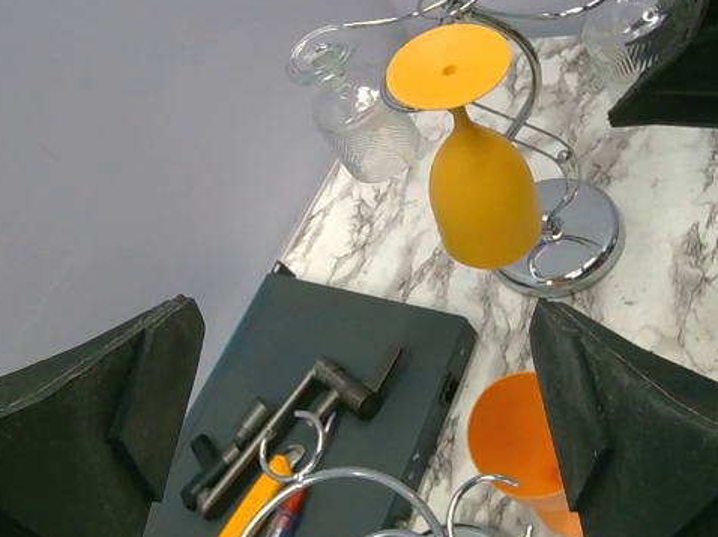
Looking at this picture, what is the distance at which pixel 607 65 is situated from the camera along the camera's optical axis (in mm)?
362

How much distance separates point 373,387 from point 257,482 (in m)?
0.147

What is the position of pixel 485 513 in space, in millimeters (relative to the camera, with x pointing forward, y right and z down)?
(529, 114, 219)

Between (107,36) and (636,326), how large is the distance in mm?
605

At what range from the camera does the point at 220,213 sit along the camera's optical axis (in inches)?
29.71

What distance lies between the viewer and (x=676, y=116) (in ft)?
1.158

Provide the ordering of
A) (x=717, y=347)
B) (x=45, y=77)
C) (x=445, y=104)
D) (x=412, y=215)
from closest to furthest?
(x=445, y=104) → (x=717, y=347) → (x=45, y=77) → (x=412, y=215)

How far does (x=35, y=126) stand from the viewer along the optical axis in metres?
0.574

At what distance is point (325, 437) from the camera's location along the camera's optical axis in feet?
1.930

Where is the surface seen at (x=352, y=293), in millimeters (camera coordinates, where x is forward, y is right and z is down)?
(680, -7, 28)

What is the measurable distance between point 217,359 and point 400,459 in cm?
33.3

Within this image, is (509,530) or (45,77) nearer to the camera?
(509,530)

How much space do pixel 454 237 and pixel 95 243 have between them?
406 mm

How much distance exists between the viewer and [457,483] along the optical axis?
0.556 m

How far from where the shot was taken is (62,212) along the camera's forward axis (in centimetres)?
60.8

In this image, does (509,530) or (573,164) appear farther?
(573,164)

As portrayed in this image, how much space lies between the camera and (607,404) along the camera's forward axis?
0.103 meters

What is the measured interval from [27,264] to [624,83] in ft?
1.826

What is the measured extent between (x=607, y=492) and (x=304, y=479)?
0.497 m

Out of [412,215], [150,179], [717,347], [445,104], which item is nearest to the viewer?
[445,104]

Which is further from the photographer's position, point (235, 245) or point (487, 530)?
point (235, 245)

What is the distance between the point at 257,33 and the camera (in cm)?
75.3

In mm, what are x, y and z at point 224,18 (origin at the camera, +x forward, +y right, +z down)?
(712, -164, -305)
